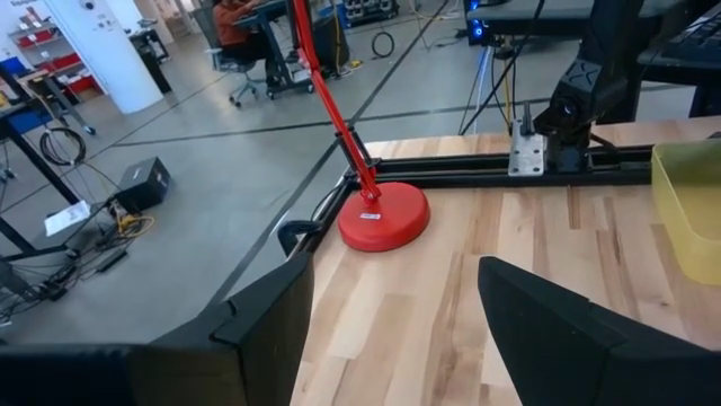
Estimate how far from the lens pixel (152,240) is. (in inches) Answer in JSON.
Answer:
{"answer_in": 97.4}
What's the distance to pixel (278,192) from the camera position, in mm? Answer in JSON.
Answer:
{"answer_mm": 2519}
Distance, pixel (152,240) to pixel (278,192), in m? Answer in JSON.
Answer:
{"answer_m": 0.919}
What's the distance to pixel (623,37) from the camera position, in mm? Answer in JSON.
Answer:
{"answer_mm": 406}
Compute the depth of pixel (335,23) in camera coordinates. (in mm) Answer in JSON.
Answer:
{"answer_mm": 4276}
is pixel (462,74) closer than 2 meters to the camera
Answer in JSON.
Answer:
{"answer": false}
